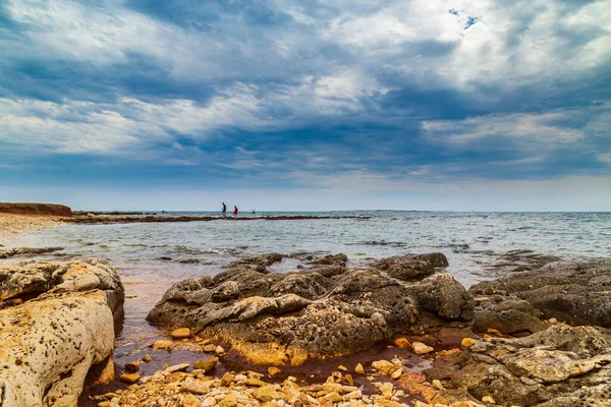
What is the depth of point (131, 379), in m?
5.250
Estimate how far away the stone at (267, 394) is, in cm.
463.7
